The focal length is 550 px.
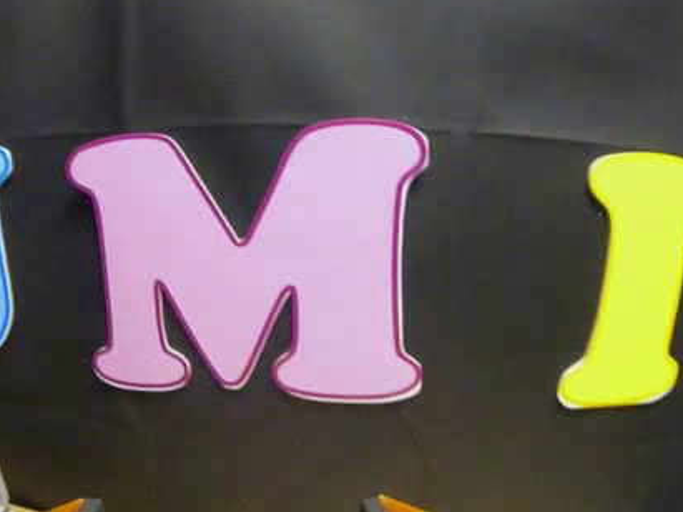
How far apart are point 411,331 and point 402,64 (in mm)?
300

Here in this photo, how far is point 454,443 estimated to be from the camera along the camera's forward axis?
0.561 meters

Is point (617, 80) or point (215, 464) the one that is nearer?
point (617, 80)

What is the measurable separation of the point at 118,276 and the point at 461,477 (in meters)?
0.479

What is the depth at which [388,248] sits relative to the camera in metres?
0.511

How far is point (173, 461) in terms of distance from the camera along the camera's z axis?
57.6 cm

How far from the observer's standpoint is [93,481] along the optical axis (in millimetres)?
591

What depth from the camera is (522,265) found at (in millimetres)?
517

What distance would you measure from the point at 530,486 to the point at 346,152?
50.0cm

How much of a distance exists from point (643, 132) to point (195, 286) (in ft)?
1.707

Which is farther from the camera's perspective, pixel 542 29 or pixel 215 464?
pixel 215 464

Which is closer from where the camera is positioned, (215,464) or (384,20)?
(384,20)

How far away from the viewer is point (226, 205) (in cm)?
50.6

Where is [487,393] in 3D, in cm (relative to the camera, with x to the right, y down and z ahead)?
(16.7, 16.5, 54.7)

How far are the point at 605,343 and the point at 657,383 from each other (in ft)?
0.369

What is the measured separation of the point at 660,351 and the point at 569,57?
38.0 cm

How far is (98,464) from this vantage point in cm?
58.4

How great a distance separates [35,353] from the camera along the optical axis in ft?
1.814

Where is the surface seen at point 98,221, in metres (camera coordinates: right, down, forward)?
(-0.252, -0.044, 0.509)

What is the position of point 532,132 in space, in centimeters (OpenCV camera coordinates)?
(19.6, -13.9, 49.0)

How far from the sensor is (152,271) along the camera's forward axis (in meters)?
0.519
